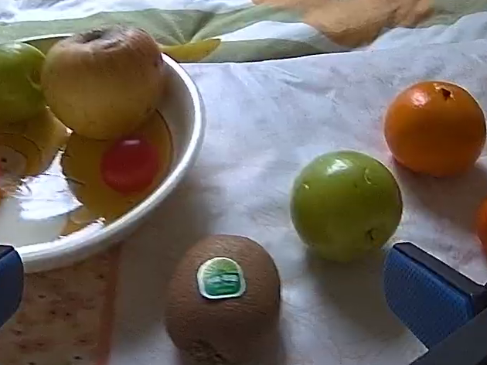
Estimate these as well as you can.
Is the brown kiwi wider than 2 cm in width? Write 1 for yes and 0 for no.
1
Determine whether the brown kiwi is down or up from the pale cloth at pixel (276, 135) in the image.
down
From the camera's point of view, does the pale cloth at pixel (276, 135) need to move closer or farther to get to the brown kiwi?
closer
